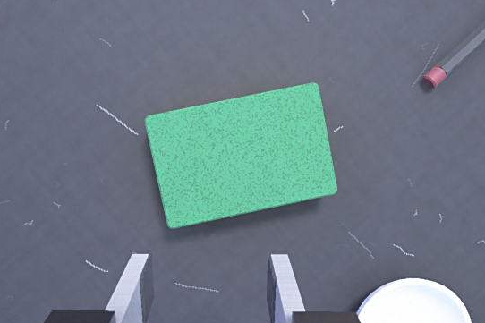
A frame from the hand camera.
hand lined up w/ the sponge at [242, 155] to within 1 cm?
(A) Yes (B) No
B
sideways offset the pencil at [467, 46] vs gripper
(A) 16.7 cm right (B) 16.7 cm left
A
which direction should the robot hand go, and how much, to face pixel [363, 56] straight on
(A) 10.0 cm left / 7.4 cm down (B) 10.0 cm right / 7.4 cm down (C) 10.0 cm right / 7.4 cm up (D) 10.0 cm left / 7.4 cm up
C
What's the camera depth reading for the sponge at [242, 155]?
(A) 9.2 cm (B) 25.5 cm (C) 15.3 cm
B
What's the distance from the claw tips to pixel [413, 63]?
(A) 33.0 cm (B) 23.0 cm
B
How far forward until the jaws are level with the pencil at [467, 46]?
(A) 10.7 cm (B) 40.7 cm (C) 16.7 cm (D) 26.1 cm
C
